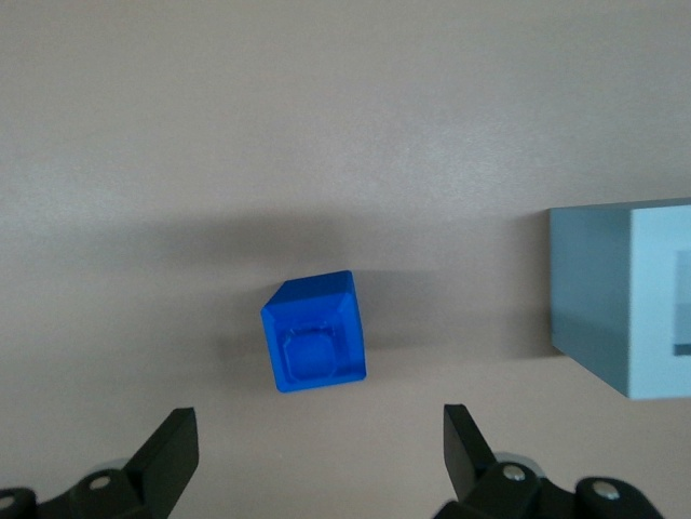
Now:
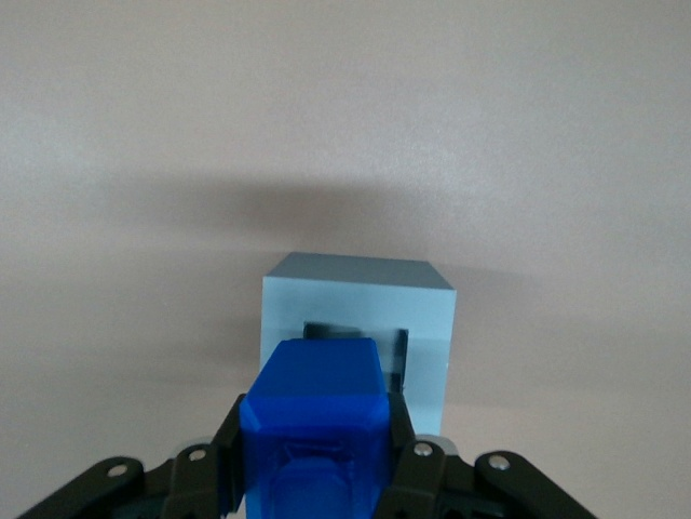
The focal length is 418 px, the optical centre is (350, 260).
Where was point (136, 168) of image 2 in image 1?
[384, 147]
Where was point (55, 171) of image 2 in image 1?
[301, 162]
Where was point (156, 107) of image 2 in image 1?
[401, 82]
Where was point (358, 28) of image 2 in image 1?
out of view
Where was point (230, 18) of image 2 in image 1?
out of view
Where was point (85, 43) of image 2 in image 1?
[325, 28]
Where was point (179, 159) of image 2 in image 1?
[429, 131]
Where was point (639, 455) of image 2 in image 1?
out of view
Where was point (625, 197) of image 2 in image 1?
out of view
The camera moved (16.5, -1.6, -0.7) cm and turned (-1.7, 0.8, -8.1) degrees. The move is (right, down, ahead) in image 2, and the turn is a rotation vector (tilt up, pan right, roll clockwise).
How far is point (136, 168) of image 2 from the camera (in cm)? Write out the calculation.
Same point in image 1: (384, 147)
Lens distortion: small
With the camera's turn undone = (384, 147) rotated by (1.7, -0.8, 8.1) degrees = (395, 139)
Parallax in x = 395 − 136 = 259 px
Pixels from centre = 395 − 350 = 45 px
Depth = (focal length × move right − pixels from centre × move ahead) ÷ parallax = (418 × 16.5 − 45 × (-0.7)) ÷ 259 = (6897 − (-31.5)) ÷ 259 = 6928.5 ÷ 259 = 26.8 cm
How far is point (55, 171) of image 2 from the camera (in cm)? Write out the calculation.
Same point in image 1: (301, 162)
Lens distortion: small
With the camera's turn undone = (301, 162) rotated by (1.7, -0.8, 8.1) degrees = (310, 142)
Parallax in x = 310 − 55 = 255 px
Pixels from centre = 310 − 350 = -40 px
Depth = (focal length × move right − pixels from centre × move ahead) ÷ parallax = (418 × 16.5 − (-40) × (-0.7)) ÷ 255 = (6897 − 28) ÷ 255 = 6869 ÷ 255 = 26.9 cm
